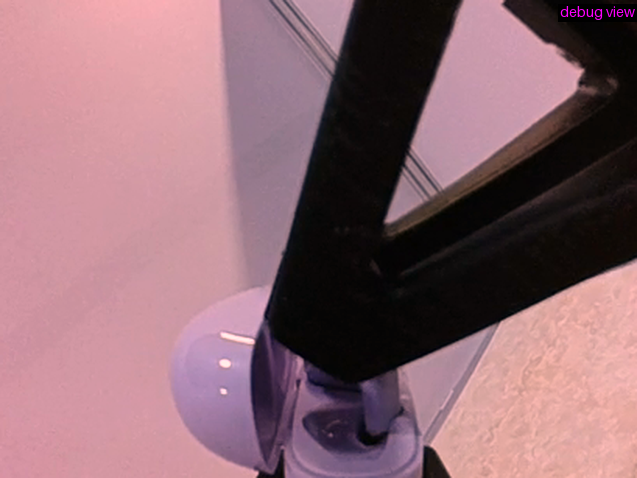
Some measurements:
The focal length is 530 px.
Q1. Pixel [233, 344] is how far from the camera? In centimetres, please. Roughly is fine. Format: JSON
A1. {"estimate_cm": 7}

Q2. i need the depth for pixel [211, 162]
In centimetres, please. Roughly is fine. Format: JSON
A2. {"estimate_cm": 77}

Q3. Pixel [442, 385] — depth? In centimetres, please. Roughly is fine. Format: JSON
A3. {"estimate_cm": 86}

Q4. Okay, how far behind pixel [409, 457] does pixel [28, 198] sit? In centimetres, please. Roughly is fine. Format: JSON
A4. {"estimate_cm": 54}

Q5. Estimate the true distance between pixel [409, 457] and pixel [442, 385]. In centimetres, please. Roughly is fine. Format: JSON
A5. {"estimate_cm": 84}

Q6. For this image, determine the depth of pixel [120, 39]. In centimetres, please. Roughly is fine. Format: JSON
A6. {"estimate_cm": 74}

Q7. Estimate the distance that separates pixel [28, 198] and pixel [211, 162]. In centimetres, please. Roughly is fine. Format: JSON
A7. {"estimate_cm": 27}

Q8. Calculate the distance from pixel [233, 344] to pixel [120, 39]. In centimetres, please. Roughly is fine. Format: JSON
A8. {"estimate_cm": 80}

